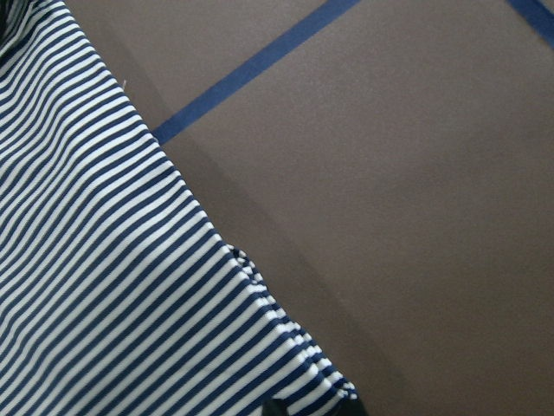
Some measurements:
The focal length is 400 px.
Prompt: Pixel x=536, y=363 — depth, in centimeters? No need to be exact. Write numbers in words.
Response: Fourteen centimetres.

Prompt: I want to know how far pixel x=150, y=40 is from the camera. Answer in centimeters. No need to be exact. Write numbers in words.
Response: Twenty-one centimetres.

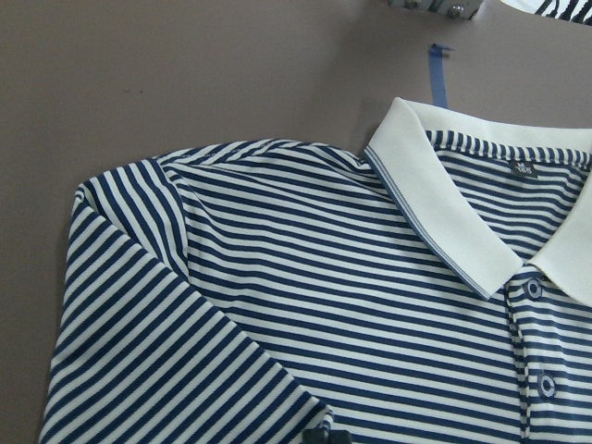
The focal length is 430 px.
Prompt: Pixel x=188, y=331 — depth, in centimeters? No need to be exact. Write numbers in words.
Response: Eighteen centimetres.

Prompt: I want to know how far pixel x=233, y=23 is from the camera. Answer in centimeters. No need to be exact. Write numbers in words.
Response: Twenty-six centimetres.

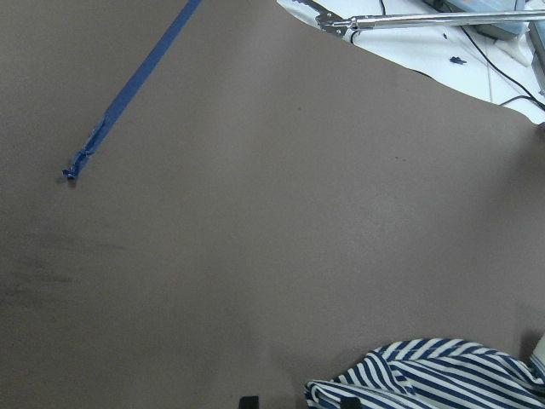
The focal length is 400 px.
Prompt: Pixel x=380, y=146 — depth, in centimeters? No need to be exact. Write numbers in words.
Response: Thirty-two centimetres.

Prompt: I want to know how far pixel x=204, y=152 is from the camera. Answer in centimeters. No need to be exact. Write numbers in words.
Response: Twenty-seven centimetres.

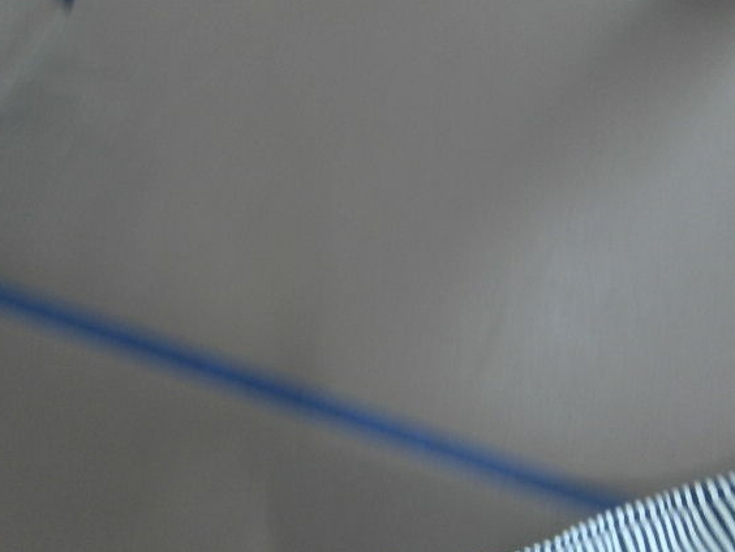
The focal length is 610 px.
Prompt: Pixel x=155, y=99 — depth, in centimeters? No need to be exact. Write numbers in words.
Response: Twenty-nine centimetres.

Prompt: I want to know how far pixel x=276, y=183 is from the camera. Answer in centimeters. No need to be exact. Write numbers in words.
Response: Twenty-nine centimetres.

